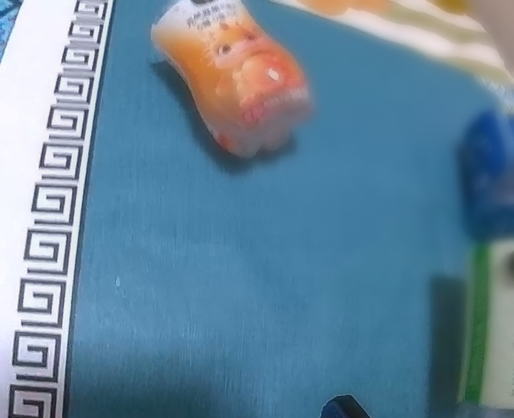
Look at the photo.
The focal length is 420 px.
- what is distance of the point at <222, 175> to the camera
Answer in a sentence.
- I'd say 22.6cm.
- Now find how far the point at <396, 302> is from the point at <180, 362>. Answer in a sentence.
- It's about 13.4cm.
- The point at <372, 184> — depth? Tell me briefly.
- 26.6cm from the camera.
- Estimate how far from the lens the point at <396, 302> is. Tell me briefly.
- Depth: 23.8cm.
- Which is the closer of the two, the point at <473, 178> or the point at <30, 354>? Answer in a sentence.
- The point at <30, 354> is in front.
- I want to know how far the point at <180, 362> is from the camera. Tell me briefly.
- Looks like 17.9cm.
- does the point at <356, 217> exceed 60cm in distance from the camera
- No.
